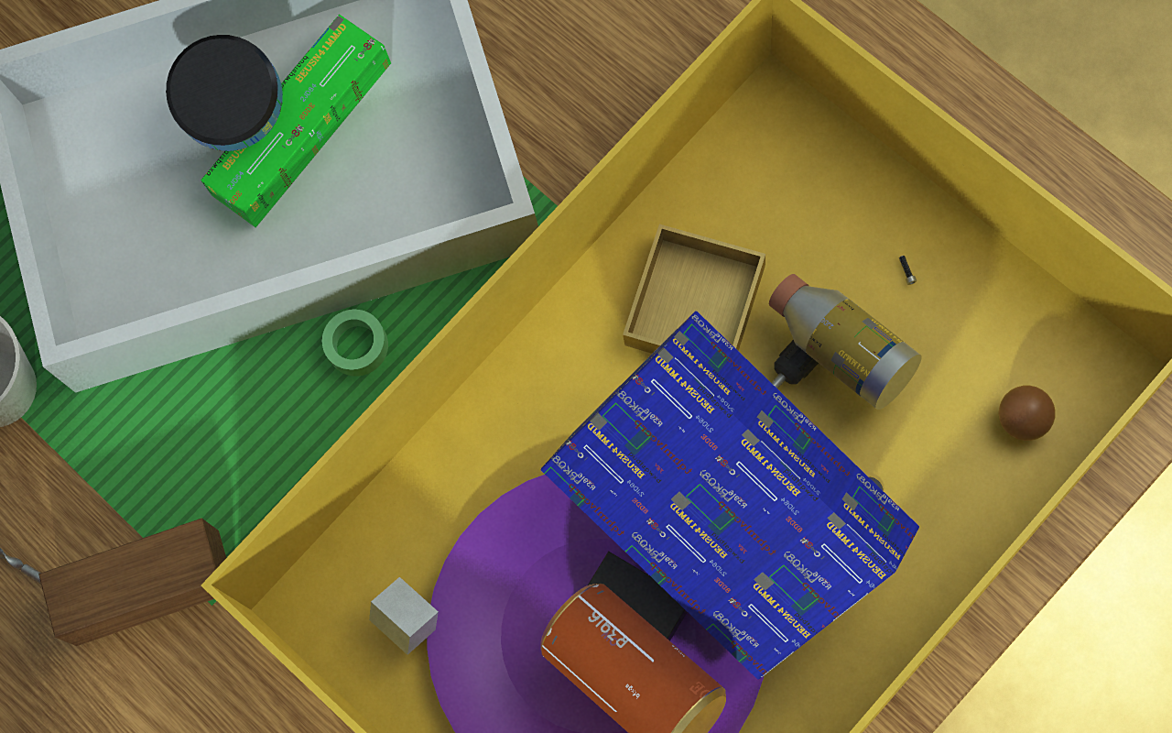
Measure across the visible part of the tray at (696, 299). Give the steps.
Real span ≈ 8.6 cm
Edges: (640, 282), (748, 316)
Apparent span = √((748 - 640)² + (316 - 282)²) = 113 px
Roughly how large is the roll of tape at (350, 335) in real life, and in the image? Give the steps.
Real span ≈ 5.3 cm
Edges: (335, 315), (375, 369)
Apparent span = √((375 - 335)² + (369 - 315)²) = 67 px
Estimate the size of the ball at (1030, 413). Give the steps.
Real span ≈ 4.0 cm
Edges: (999, 413), (1055, 413)
Apparent span = 1055 - 999 = 56 px
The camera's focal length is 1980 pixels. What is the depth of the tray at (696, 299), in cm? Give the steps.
Depth = focal length × real span / apparent span = 1980 × 8.6 / 113 = 150.7 cm
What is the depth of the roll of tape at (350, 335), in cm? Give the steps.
Depth = focal length × real span / apparent span = 1980 × 5.3 / 67 = 156.6 cm
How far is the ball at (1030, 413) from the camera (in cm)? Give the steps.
Depth = focal length × real span / apparent span = 1980 × 4.0 / 56 = 141.4 cm
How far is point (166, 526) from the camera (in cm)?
149.8
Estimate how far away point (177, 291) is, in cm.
154.5
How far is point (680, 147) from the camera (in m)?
1.542
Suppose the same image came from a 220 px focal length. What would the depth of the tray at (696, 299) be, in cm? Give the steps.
Depth = focal length × real span / apparent span = 220 × 8.6 / 113 = 16.7 cm
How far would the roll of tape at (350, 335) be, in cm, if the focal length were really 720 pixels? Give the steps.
Depth = focal length × real span / apparent span = 720 × 5.3 / 67 = 57.0 cm
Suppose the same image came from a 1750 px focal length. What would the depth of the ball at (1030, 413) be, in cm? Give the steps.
Depth = focal length × real span / apparent span = 1750 × 4.0 / 56 = 125.0 cm
